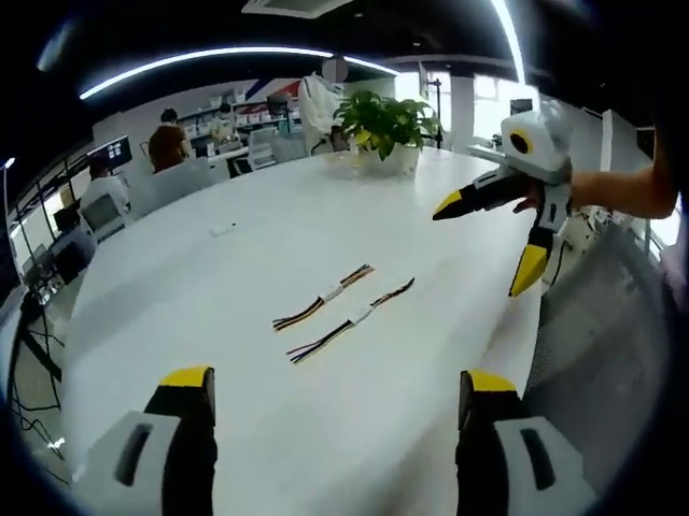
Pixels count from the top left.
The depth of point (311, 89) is 46.0 inches.
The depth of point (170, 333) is 9.2 inches.
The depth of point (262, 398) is 6.9 inches.
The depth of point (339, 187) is 26.0 inches.
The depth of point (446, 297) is 10.7 inches.
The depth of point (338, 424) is 6.2 inches.
